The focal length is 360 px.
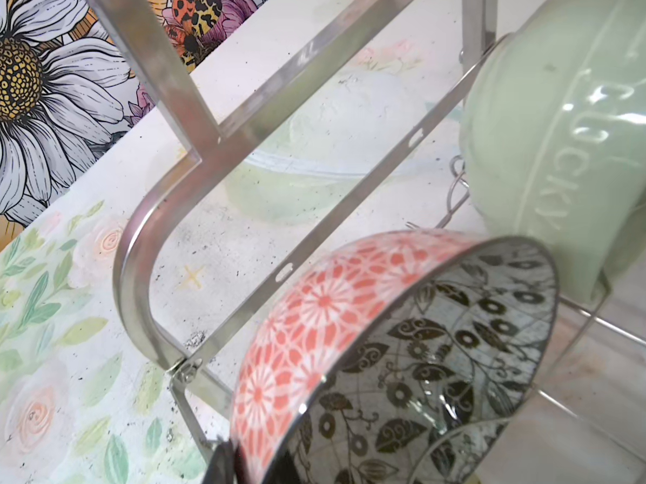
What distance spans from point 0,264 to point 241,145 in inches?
19.49

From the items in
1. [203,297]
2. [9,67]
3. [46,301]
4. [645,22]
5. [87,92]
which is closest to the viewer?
[645,22]

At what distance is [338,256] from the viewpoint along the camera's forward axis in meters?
0.10

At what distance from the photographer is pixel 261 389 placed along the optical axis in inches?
3.22

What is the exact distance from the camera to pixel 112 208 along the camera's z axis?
1.318 ft

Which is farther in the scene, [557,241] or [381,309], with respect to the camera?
[557,241]

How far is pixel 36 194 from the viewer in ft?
1.62

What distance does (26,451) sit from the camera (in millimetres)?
250

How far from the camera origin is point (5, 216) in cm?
47.1

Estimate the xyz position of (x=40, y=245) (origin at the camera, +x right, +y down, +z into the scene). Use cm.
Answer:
(-36.5, 0.4, 40.7)

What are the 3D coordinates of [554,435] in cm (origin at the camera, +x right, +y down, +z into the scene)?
(10.3, 8.3, 18.8)

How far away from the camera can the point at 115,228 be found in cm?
37.8

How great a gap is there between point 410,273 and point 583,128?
0.217ft

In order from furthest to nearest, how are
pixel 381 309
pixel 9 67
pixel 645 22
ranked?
pixel 9 67
pixel 645 22
pixel 381 309

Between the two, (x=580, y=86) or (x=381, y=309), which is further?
(x=580, y=86)

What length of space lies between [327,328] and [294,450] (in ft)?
0.24

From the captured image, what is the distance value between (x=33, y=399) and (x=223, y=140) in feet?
1.03

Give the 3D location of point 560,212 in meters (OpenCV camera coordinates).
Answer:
(0.066, -0.008, 0.121)

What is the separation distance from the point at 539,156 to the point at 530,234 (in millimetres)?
23

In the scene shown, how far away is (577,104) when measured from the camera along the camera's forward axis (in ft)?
0.37

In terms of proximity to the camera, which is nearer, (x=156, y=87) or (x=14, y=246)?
(x=156, y=87)

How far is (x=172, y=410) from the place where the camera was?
9.41 inches

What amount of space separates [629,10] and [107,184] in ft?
1.58
